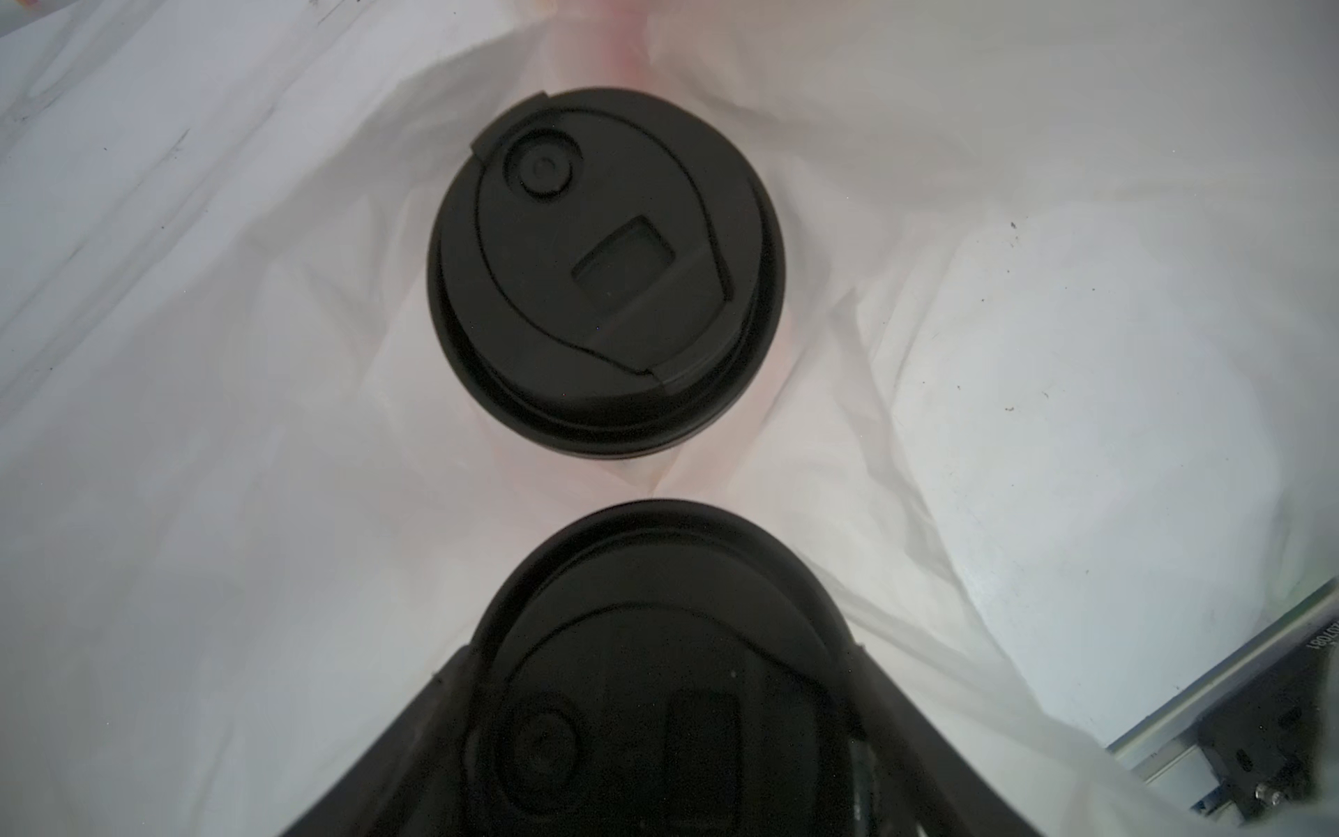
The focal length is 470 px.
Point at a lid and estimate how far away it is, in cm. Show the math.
Pixel: (704, 742)
Endpoints: (485, 668), (840, 668)
Span in pixels = 840 - 485 = 355 px
Actual span ≈ 6.6 cm
Depth = focal length · actual span / span in pixels = 470 · 6.6 / 355 = 8.7 cm
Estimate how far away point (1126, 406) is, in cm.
28.5
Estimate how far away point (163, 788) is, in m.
0.246
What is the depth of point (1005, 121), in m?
0.313
